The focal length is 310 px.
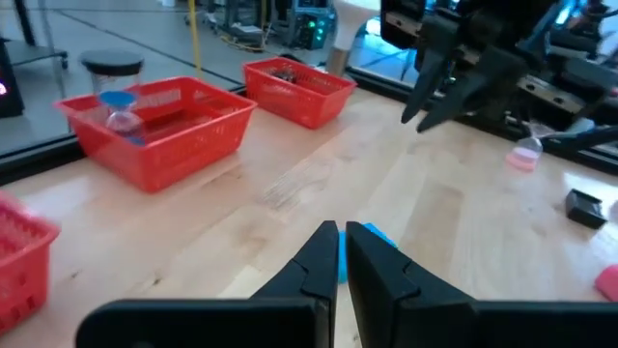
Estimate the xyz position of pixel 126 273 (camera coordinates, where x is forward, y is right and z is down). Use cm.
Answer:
(20.9, -12.5, 6.5)

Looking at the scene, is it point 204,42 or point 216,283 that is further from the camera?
point 204,42

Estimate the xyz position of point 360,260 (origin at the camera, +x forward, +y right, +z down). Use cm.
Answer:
(8.4, 1.3, 2.2)

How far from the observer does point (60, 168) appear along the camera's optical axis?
0.28 meters

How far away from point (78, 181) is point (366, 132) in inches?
14.50

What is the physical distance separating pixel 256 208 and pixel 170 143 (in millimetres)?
93

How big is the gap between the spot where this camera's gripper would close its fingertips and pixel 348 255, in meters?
0.01

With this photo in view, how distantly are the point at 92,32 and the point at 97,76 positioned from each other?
4083 millimetres

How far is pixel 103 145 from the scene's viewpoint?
0.27 meters

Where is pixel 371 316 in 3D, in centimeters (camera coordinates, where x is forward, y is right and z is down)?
(7.6, 1.5, 3.4)

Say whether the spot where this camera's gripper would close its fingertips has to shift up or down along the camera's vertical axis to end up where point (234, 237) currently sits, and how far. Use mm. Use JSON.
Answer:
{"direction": "down", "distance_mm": 30}

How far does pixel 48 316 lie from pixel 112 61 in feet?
0.62

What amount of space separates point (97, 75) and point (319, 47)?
179.07 inches

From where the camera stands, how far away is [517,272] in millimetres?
286

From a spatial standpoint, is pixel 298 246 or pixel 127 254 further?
pixel 298 246

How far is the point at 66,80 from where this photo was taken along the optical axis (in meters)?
2.28

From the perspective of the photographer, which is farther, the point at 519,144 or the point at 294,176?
the point at 519,144

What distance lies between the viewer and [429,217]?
332mm

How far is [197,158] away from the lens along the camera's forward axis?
1.004ft

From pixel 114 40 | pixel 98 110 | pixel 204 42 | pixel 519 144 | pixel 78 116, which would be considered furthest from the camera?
pixel 204 42

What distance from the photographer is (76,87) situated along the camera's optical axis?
222.1cm

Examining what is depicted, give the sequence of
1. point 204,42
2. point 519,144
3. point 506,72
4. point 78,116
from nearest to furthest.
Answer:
point 506,72 → point 78,116 → point 519,144 → point 204,42

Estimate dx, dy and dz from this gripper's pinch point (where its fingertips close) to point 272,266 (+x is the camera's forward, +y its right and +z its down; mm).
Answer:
(129, -40, 49)

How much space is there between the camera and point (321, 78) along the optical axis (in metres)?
0.52

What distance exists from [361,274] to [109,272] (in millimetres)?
196

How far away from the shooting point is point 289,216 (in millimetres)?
291

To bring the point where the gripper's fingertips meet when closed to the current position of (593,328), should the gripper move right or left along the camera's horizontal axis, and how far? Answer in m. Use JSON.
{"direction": "right", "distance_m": 0.022}
